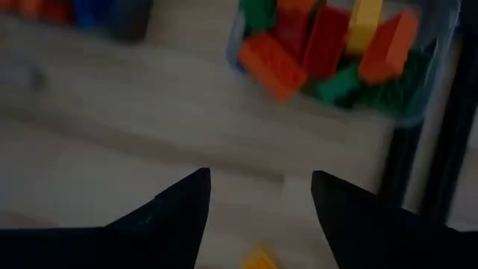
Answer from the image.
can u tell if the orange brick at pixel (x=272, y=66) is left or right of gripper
right
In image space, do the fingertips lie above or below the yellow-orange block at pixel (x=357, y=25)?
below
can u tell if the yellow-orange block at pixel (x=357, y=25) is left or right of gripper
right
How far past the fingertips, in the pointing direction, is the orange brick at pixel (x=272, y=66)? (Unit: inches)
about 5.5 in
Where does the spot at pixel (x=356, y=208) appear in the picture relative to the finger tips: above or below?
below
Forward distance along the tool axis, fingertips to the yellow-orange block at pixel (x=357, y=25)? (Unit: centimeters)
about 14.6 cm
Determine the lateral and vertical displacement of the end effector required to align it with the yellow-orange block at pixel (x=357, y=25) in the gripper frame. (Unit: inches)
right by 3.8 in / up by 2.9 in
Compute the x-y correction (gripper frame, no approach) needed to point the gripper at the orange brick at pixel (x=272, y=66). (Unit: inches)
right by 0.7 in / up by 1.4 in
